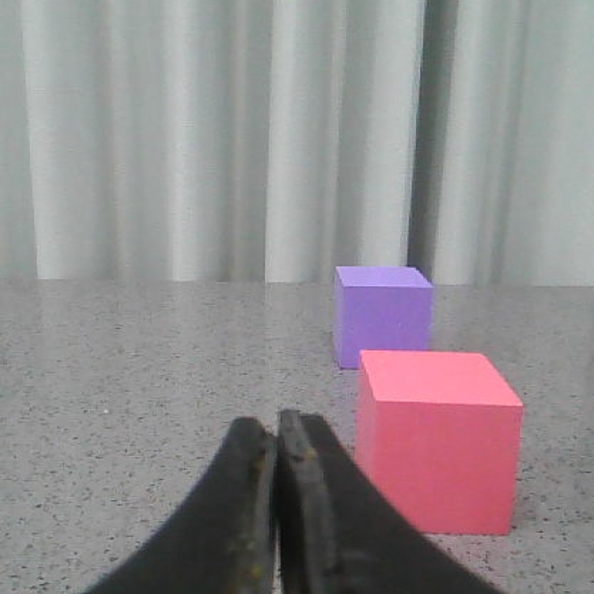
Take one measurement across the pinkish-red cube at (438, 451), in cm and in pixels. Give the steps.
Actual size ≈ 8.1 cm
Edges: (435, 533), (442, 352)
Size in the image = √((442 − 435)² + (533 − 352)²) = 181 px
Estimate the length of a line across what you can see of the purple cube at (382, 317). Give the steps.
Actual size ≈ 6.5 cm
Edges: (335, 317), (432, 317)
Size in the image = 432 − 335 = 97 px
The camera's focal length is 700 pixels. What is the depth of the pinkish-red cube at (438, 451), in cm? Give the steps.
Distance from the camera = focal length × actual size ÷ size in the image = 700 × 8.1 ÷ 181 = 31.3 cm
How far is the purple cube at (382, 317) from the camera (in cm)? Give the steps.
Distance from the camera = focal length × actual size ÷ size in the image = 700 × 6.5 ÷ 97 = 46.9 cm
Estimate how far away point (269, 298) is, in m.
0.652
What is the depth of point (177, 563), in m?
0.073
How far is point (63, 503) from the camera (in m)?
0.313
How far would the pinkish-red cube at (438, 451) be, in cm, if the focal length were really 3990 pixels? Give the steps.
Distance from the camera = focal length × actual size ÷ size in the image = 3990 × 8.1 ÷ 181 = 178.6 cm
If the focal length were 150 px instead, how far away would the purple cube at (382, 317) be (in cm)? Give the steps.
Distance from the camera = focal length × actual size ÷ size in the image = 150 × 6.5 ÷ 97 = 10.1 cm
